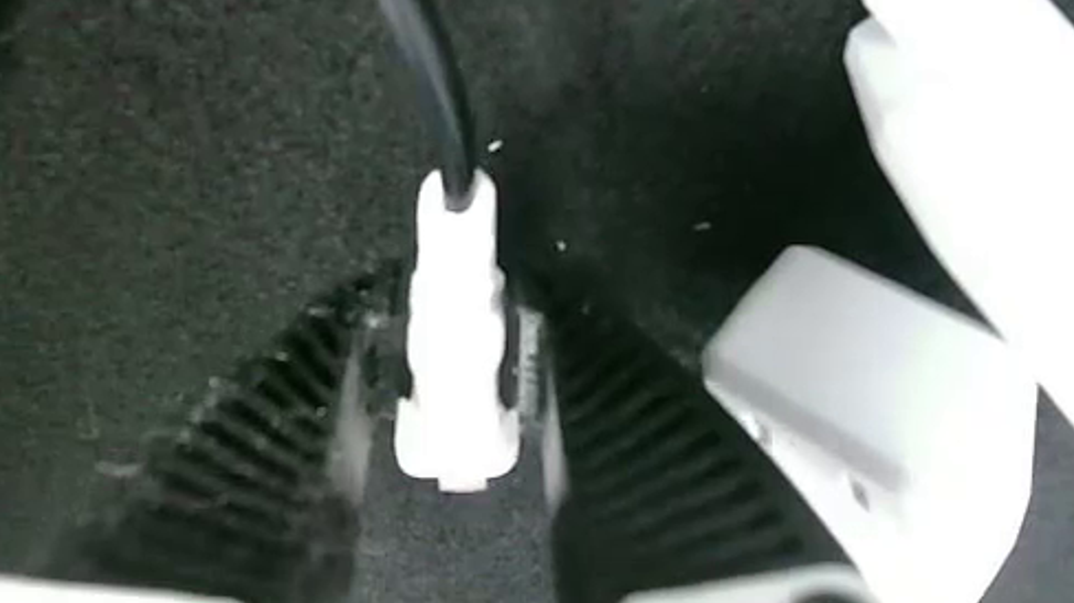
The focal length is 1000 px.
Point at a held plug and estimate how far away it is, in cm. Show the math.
Position in the image: (456, 284)
Edges: (405, 328), (504, 334)
Apparent size = sqrt((504 - 405)^2 + (334 - 328)^2) = 99 px
Real size: about 1.1 cm
Distance from the camera = focal length * real size / apparent size = 1000 * 1.1 / 99 = 11.1 cm
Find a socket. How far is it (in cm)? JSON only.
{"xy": [1022, 218], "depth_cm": 8.8}
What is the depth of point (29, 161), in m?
0.120
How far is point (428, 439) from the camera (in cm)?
11.6
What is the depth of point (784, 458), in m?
0.104
